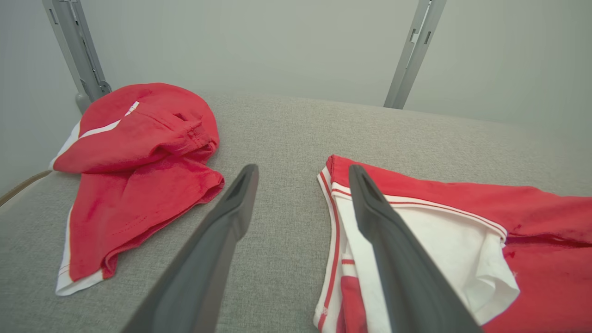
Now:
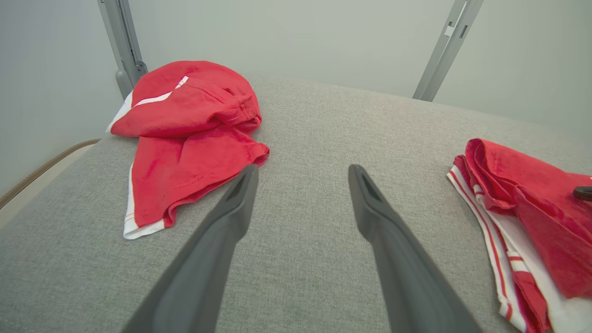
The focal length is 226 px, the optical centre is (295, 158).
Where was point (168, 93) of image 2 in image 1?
[117, 122]
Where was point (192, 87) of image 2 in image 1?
[141, 114]
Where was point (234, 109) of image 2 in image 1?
[181, 139]
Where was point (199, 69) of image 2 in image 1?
[153, 92]
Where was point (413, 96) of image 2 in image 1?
[384, 104]
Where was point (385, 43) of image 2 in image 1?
[353, 52]
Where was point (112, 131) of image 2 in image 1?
[54, 168]
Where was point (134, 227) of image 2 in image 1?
[68, 282]
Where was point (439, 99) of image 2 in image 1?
[409, 105]
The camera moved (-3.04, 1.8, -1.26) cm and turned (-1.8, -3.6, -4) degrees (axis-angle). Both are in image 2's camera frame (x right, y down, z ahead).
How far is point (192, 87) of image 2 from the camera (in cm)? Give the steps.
In image 1: (141, 114)
Lens distortion: small
With the camera's turn undone = (141, 114) rotated by (1.8, 3.6, 4) degrees = (163, 99)
Shift in x = 163 - 192 = -29 px
Pixels from centre = 163 - 295 = -132 px
Depth = (focal length * move right - pixels from centre * move ahead) / shift = (226 * (-3.04) - (-132) * (-1.26)) / (-29) = (-687.04 - 166.32) / (-29) = -853.36 / (-29) = 29.4 cm
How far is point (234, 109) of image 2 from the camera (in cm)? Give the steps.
In image 1: (181, 139)
Lens distortion: small
With the camera's turn undone = (181, 139) rotated by (1.8, 3.6, 4) degrees = (200, 125)
Shift in x = 200 - 234 = -34 px
Pixels from centre = 200 - 295 = -95 px
Depth = (focal length * move right - pixels from centre * move ahead) / shift = (226 * (-3.04) - (-95) * (-1.26)) / (-34) = (-687.04 - 119.7) / (-34) = -806.74 / (-34) = 23.7 cm
